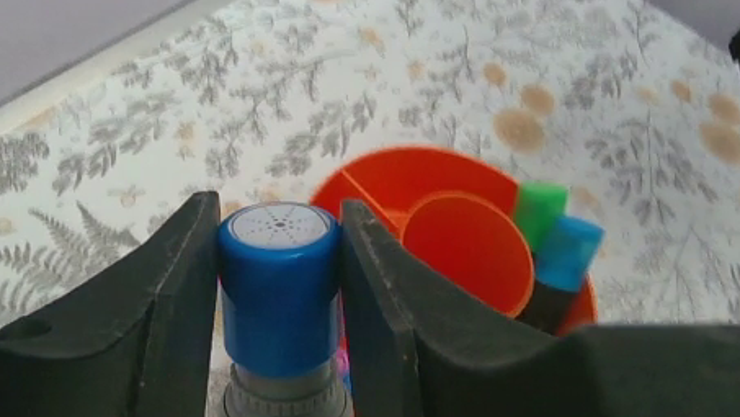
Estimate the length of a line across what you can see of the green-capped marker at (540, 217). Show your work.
Real size ≈ 1.9 cm
Edges: (515, 212), (555, 220)
Size in pixels = √((555 - 515)² + (220 - 212)²) = 41 px
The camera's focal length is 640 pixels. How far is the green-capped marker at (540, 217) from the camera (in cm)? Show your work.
Depth = focal length · real size / size in pixels = 640 · 1.9 / 41 = 29.7 cm
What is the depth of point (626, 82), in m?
0.541
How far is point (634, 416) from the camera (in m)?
0.032
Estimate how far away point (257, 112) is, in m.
0.460
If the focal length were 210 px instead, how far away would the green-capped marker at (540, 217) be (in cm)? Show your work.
Depth = focal length · real size / size in pixels = 210 · 1.9 / 41 = 9.7 cm
